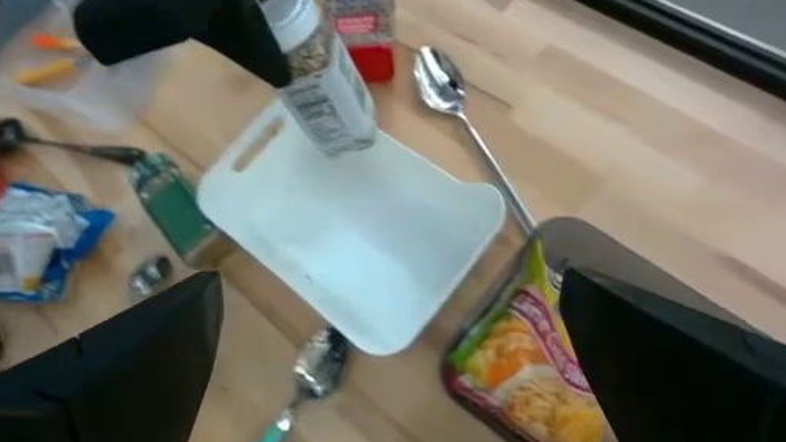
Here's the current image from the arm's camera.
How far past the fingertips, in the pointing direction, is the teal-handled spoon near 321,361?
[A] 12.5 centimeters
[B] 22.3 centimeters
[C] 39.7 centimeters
B
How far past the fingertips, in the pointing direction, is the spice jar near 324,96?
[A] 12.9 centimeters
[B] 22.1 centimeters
B
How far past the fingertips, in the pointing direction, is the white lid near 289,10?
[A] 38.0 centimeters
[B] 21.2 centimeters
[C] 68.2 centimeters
B
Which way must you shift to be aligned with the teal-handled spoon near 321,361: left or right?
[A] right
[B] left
B
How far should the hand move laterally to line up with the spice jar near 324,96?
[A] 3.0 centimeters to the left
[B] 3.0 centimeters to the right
A
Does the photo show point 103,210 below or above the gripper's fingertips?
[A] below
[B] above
B
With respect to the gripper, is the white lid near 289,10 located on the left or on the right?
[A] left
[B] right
A
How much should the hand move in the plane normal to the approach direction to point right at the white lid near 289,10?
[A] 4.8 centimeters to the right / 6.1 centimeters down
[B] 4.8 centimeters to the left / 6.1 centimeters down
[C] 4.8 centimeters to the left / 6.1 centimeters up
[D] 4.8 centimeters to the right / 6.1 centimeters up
C
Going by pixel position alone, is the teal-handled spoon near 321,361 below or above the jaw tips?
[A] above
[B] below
B
